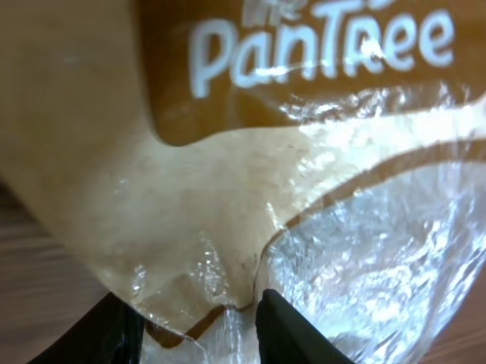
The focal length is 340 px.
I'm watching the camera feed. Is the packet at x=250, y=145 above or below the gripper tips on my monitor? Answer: In the picture, the packet at x=250, y=145 is above the gripper tips.
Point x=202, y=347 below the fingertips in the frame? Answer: Yes.
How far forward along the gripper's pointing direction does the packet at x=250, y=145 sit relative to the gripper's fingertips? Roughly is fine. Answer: Estimated 3 centimeters.
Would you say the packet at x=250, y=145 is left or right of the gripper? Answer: Right, no doubt.
